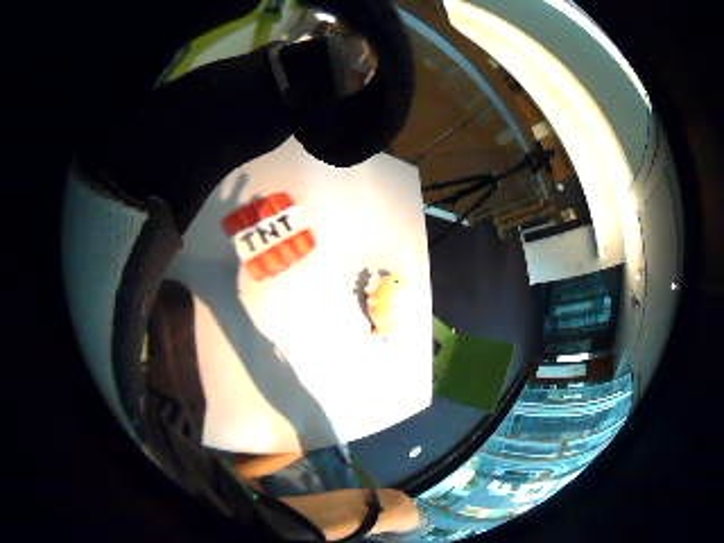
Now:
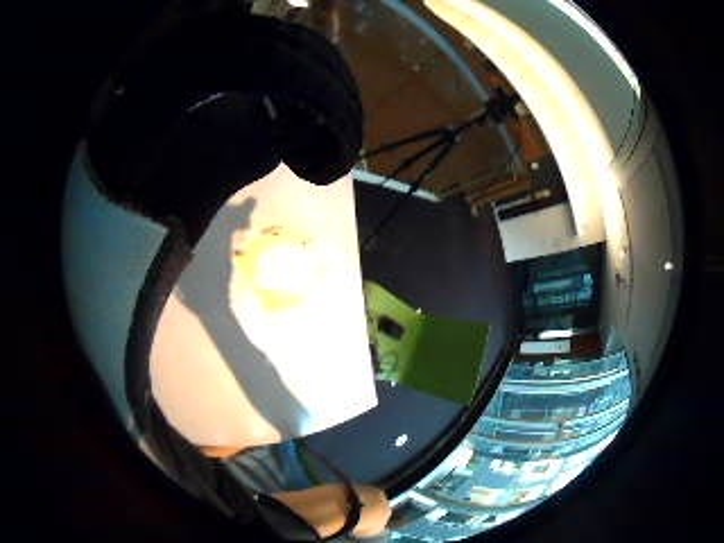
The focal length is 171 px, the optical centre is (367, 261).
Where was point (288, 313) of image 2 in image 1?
[386, 338]
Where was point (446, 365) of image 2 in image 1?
[476, 380]
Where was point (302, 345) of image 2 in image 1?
[392, 361]
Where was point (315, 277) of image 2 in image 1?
[404, 310]
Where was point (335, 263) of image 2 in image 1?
[416, 299]
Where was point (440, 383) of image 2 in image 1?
[469, 395]
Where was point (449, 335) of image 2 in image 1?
[480, 355]
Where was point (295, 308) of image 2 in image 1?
[391, 334]
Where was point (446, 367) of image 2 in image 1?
[476, 382]
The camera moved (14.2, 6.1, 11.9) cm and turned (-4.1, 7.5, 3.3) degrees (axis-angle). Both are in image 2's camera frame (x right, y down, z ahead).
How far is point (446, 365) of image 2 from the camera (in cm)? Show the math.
Match in image 1: (476, 380)
Lens distortion: too large to triangulate
Estimated depth ~ 64.1 cm
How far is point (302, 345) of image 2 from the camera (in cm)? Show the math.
Match in image 1: (392, 361)
Lens distortion: too large to triangulate
Estimated depth ~ 27.9 cm
